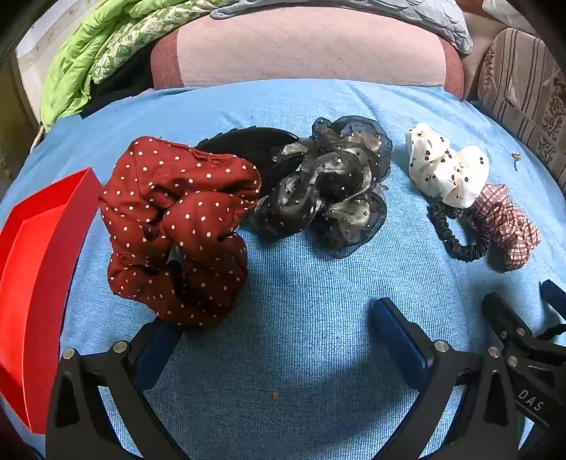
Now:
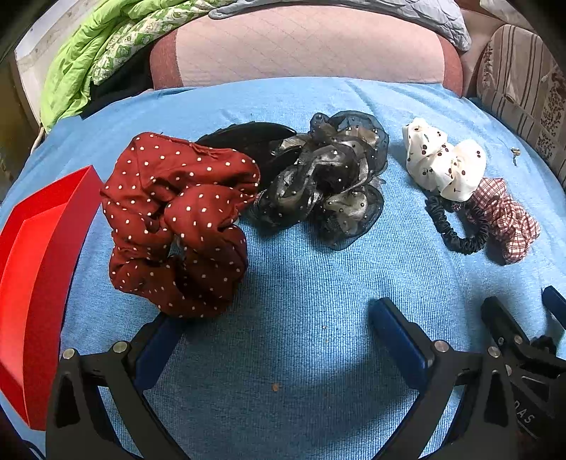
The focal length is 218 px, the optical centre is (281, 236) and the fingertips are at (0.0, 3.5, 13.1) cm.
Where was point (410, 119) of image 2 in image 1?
[412, 124]
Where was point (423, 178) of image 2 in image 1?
[426, 184]
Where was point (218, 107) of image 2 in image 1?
[219, 109]
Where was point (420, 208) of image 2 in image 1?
[422, 216]
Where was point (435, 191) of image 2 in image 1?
[437, 198]
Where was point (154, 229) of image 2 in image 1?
[153, 236]
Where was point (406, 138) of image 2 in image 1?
[409, 143]
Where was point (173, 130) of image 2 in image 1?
[172, 131]
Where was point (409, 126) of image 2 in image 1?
[412, 131]
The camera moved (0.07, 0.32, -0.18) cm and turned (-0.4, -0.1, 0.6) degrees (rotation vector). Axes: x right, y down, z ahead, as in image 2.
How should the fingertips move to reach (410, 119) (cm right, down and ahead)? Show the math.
In image 1: (412, 124)
Lens distortion: too large to triangulate
Depth ≈ 21.5 cm
Right of the camera ≈ 16.7 cm
Down from the camera ≈ -15.2 cm
Offset = (right, down, depth) - fingertips = (16.7, -15.2, 21.5) - (0.0, 3.5, 13.1) = (16.7, -18.7, 8.4) cm
Would the fingertips close on that exact spot? no
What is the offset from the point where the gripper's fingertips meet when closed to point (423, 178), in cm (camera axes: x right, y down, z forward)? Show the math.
In image 1: (426, 184)
Lens distortion: too large to triangulate
Depth ≈ 14.2 cm
Right of the camera ≈ 11.4 cm
Down from the camera ≈ -4.7 cm
Offset = (right, down, depth) - fingertips = (11.4, -4.7, 14.2) - (0.0, 3.5, 13.1) = (11.4, -8.2, 1.1) cm
Would the fingertips close on that exact spot? no
